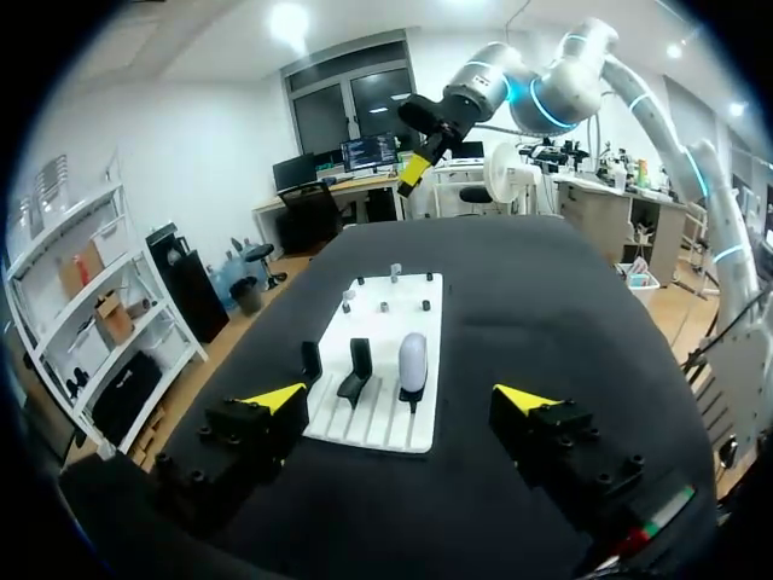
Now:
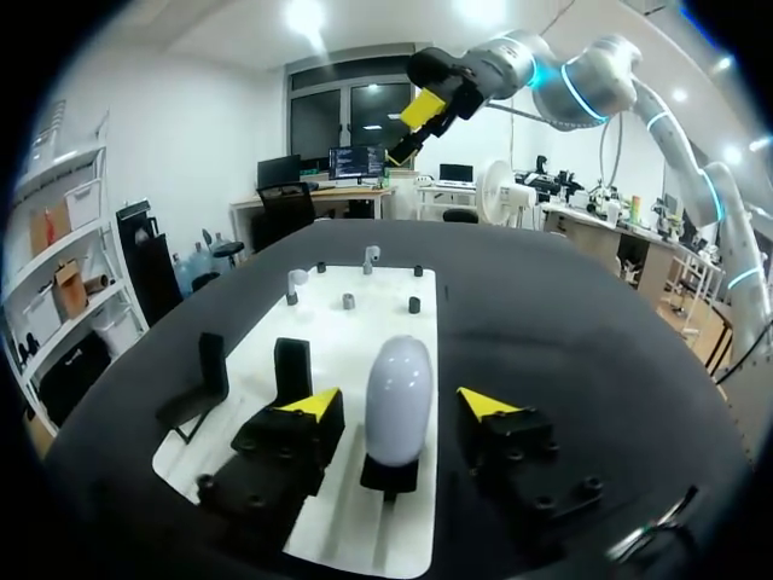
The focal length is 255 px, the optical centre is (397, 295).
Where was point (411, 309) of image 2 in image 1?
[424, 308]
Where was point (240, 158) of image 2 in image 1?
[255, 165]
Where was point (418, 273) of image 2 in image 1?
[429, 278]
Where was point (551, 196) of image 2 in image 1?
[559, 166]
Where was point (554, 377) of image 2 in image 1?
[513, 348]
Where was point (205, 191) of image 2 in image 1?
[227, 202]
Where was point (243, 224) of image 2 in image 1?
[268, 226]
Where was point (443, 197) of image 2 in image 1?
[457, 175]
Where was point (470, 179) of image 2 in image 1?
[481, 154]
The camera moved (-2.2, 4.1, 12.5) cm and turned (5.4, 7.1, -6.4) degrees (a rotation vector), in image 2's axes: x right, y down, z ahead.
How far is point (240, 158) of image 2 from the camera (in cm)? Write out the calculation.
In image 1: (255, 165)
Lens distortion: too large to triangulate
Depth ≈ 216.7 cm
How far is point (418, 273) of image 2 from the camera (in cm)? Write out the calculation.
In image 1: (429, 278)
Lens distortion: small
Corrected for the turn = (429, 278) rotated by (-5.4, -7.1, 6.4) degrees = (398, 304)
Disparity in y = 304 - 273 = 31 px
Pixels from centre = 304 - 295 = 9 px
Depth = (focal length × move down - pixels from centre × move ahead) / disparity = (255 × 4.1 - 9 × 12.5) / 31 = (1045.5 - 112.5) / 31 = 933 / 31 = 30.1 cm
